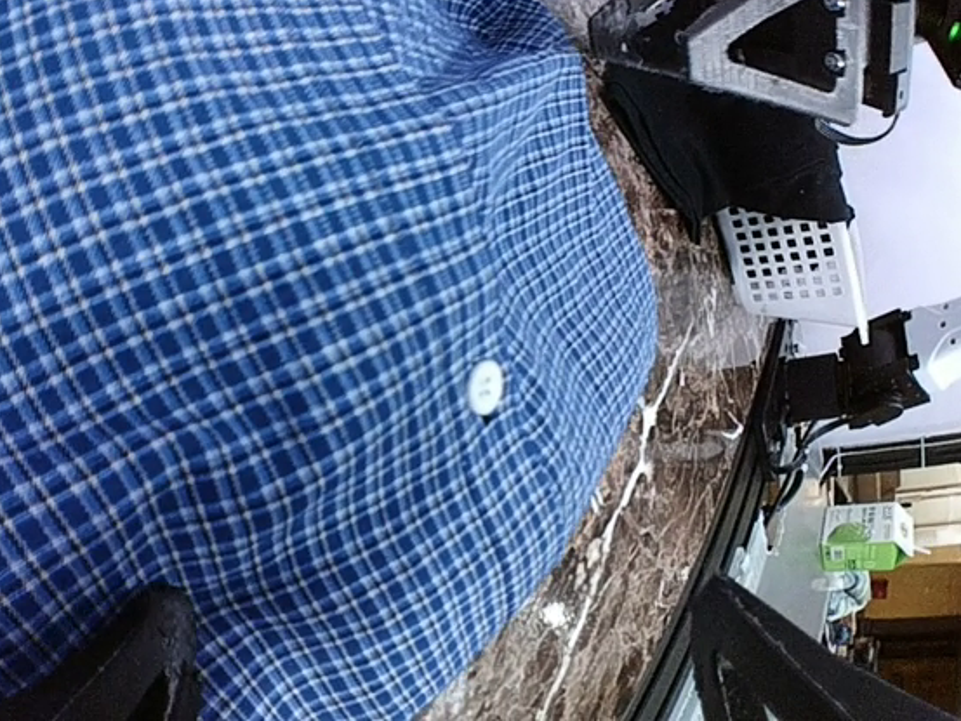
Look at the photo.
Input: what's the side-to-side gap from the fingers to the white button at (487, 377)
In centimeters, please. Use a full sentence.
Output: I need to move sideways to line up with the white button at (487, 377), and the move is 1.1 cm to the right.
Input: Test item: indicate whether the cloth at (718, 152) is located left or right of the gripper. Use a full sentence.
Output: The cloth at (718, 152) is positioned to the gripper's right.
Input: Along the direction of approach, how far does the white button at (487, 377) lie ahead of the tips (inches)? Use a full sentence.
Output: Counting only the direction the gripper points, the white button at (487, 377) is ahead of the jaw tips by 2.3 in.
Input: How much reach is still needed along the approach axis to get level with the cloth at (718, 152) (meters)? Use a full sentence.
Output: Along where the gripper points, the separation between its tips and the cloth at (718, 152) is 0.325 m.
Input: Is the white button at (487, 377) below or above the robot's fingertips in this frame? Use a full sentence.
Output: In the frame, the white button at (487, 377) is above the robot's fingertips.
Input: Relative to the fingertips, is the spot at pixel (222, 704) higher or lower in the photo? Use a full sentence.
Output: In the photo, the spot at pixel (222, 704) appears lower than the fingertips.
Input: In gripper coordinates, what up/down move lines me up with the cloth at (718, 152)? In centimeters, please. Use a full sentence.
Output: The TCP, moving up or down in the gripper's own frame to center on the cloth at (718, 152), needs to go 3.4 cm up.
